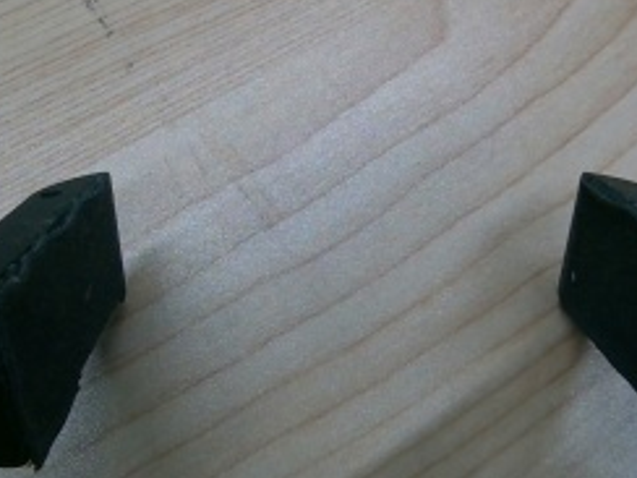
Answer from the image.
Estimate the camera's range to pixel (69,325). Roughly is fine.
=> 75 millimetres.
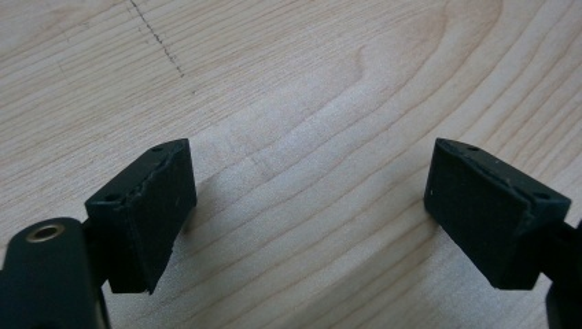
Estimate the camera's range to pixel (121,166). Roughly is fine.
=> 107 millimetres.
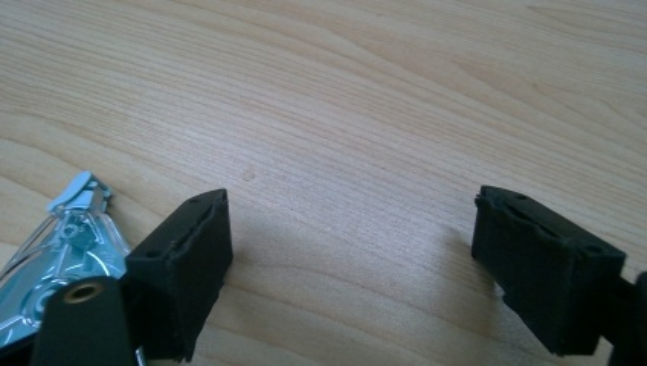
Estimate the camera's range to pixel (203,90). Roughly is fine.
=> 139 millimetres.
